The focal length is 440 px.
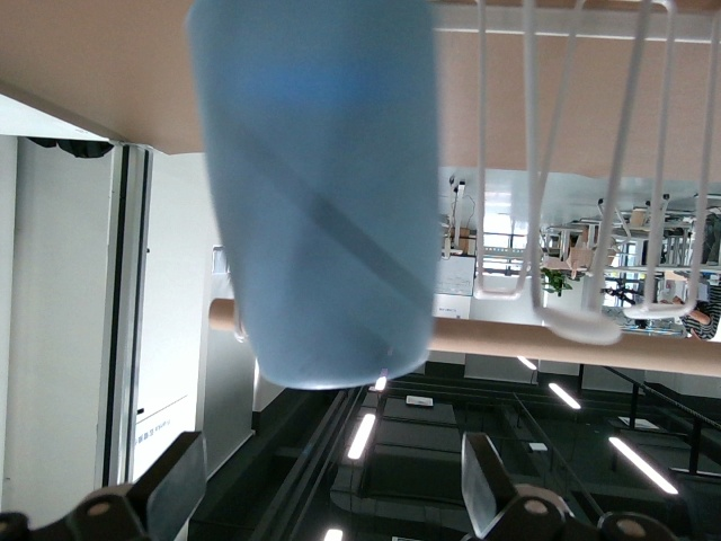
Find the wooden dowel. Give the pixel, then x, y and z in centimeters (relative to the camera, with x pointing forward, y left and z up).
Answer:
(541, 335), at (17.1, -6.9, -2.3)

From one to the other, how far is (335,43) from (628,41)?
0.739ft

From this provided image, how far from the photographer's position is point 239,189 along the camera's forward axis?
11.8 centimetres

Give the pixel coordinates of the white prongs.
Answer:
[532, 169]

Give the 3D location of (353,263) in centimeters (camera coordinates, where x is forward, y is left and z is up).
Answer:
(11.6, 0.3, 0.3)

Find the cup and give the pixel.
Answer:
(321, 191)

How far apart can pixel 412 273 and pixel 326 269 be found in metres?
0.024

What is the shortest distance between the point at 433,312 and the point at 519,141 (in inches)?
15.44

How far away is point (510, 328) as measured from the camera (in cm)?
17.3

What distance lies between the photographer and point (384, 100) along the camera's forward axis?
0.108m

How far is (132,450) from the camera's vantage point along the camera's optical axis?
0.680m

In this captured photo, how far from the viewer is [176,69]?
0.340m

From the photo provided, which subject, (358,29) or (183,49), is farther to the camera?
(183,49)

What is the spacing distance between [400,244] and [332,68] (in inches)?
1.85

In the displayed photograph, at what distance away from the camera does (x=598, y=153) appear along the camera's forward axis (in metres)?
0.480

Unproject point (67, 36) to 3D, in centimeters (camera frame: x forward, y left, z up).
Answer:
(30.0, 20.6, 16.5)

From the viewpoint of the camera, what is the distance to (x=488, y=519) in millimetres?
117

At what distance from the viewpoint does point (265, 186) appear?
0.115 m

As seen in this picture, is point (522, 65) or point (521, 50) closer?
point (521, 50)

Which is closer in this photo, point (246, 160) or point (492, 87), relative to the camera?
point (246, 160)
